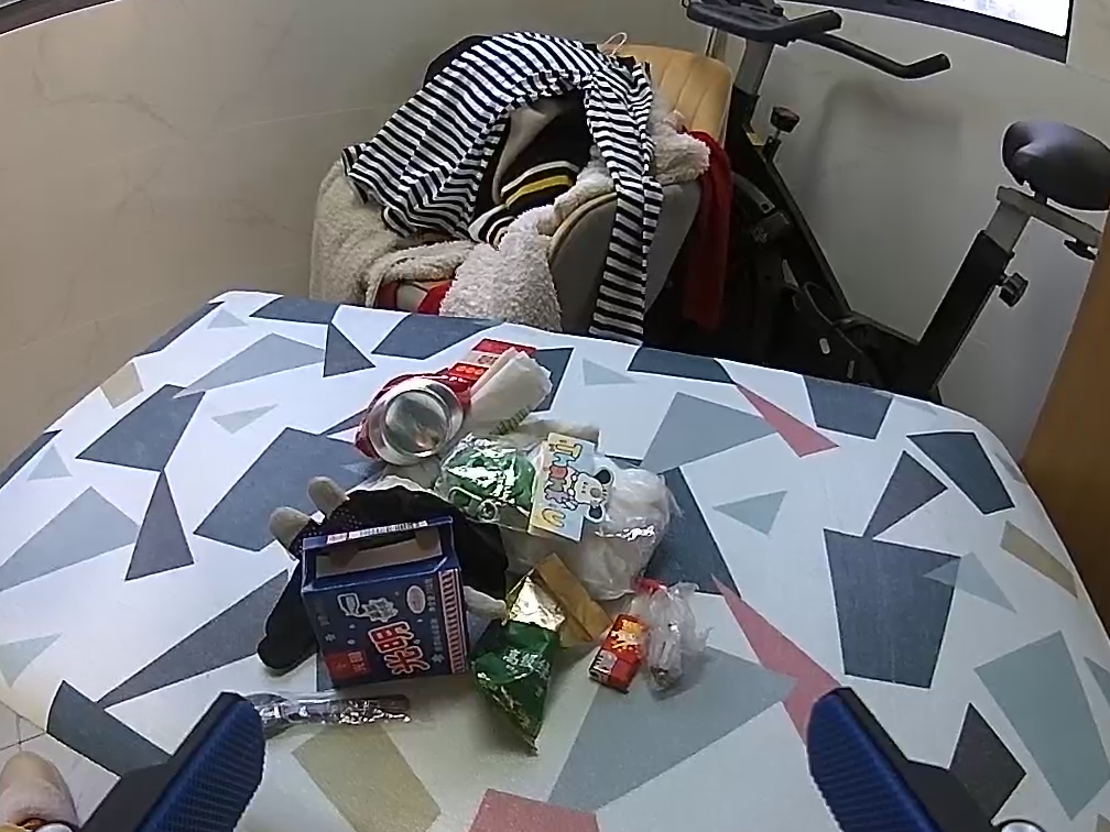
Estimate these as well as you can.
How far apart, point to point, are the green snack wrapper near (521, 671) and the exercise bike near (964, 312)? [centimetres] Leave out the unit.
94.6
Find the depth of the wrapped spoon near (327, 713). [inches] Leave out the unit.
13.6
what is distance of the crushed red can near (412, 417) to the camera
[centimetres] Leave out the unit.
45.5
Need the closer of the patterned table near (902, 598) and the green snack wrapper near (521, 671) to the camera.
green snack wrapper
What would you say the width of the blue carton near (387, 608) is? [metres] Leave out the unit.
0.077
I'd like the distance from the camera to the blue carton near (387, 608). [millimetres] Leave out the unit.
330
